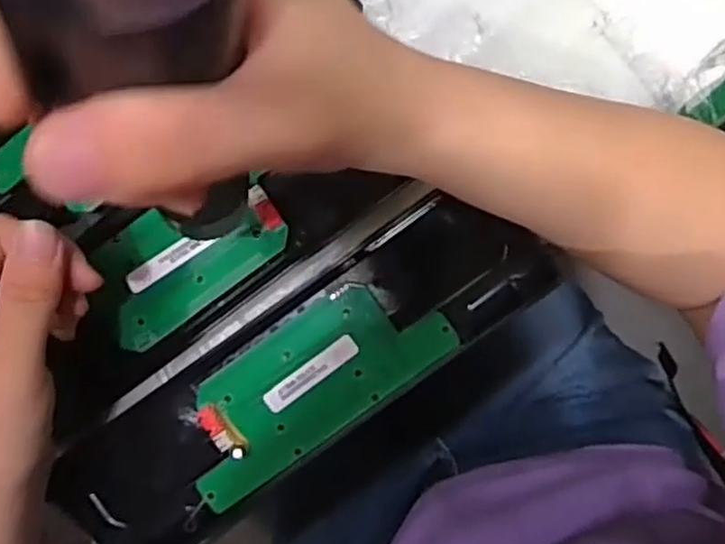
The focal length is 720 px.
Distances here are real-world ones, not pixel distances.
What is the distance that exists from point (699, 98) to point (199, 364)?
0.887 feet

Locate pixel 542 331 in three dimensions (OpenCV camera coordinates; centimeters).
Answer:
(12.8, 4.2, 50.5)

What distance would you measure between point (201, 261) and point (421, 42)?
0.15m

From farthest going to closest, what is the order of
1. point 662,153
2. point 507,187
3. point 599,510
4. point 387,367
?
point 599,510
point 387,367
point 662,153
point 507,187

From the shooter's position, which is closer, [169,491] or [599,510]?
[169,491]

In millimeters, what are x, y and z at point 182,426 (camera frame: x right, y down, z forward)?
(-84, 72, 342)

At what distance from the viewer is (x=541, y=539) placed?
0.40m

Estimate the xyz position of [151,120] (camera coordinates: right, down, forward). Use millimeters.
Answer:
(-39, -28, 132)

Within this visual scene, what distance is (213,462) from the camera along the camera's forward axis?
34.1cm

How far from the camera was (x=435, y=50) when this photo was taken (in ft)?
1.12

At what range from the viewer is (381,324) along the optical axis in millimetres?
333

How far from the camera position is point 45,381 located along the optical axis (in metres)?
0.26

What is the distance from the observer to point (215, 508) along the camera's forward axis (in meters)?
0.34

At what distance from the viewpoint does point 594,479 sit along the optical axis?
1.406ft

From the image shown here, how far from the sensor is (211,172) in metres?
0.14

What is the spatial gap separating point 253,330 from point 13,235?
0.378 ft

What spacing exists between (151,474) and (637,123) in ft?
0.86

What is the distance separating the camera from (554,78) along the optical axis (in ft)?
1.11

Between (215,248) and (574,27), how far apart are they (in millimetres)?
202

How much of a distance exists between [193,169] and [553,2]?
26.2cm

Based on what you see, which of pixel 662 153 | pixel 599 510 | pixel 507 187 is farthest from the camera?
pixel 599 510

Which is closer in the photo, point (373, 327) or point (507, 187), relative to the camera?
point (507, 187)
